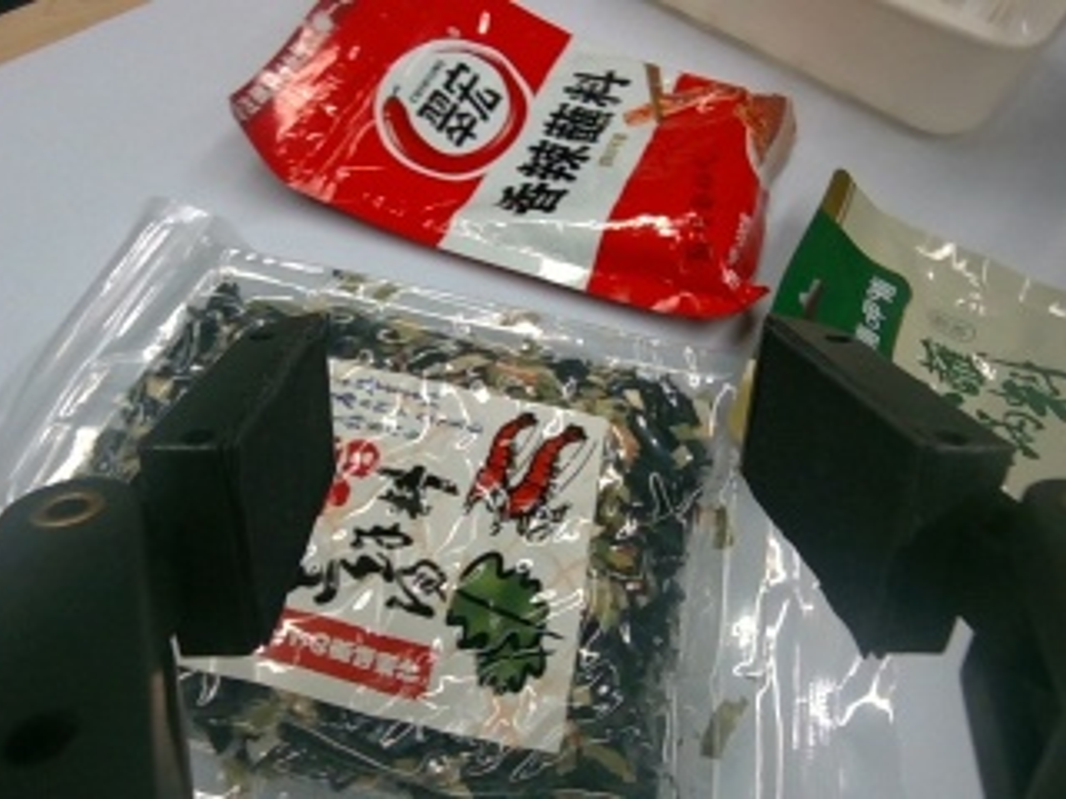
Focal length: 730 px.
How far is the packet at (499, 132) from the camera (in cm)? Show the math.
Physical span ≈ 20.5 cm
Edges: (268, 63), (759, 211)
Span in pixels = √((759 − 268)² + (211 − 63)²) = 513 px
Distance from the camera = focal length × physical span / span in pixels = 730 × 20.5 / 513 = 29.2 cm
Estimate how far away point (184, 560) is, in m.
0.076
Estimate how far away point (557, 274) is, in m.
0.269
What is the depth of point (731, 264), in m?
0.258
